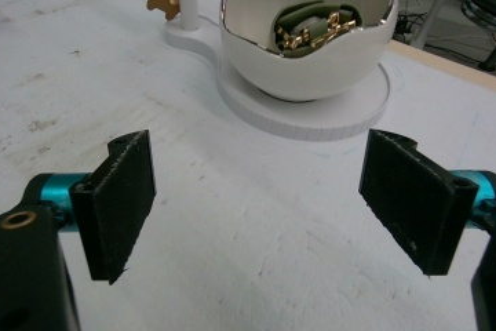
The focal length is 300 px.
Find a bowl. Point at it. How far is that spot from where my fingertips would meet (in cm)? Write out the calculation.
Where the fingertips would meet: at (257, 182), depth: about 11.2 cm
Bowl: at (306, 72), depth: about 20.5 cm
Forward = object depth - fingertip depth = 20.5 - 11.2 = 9.3 cm
Right of the fingertips: about 4.1 cm
Down from the fingertips: about -7.0 cm
Straight-line distance = sqrt(forward^2 + right^2 + down^2) = sqrt(9.3^2 + 4.1^2 + (-7.0)^2) = 12.3 cm
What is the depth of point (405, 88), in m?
0.304
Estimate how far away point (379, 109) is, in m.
0.261
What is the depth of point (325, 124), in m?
0.242
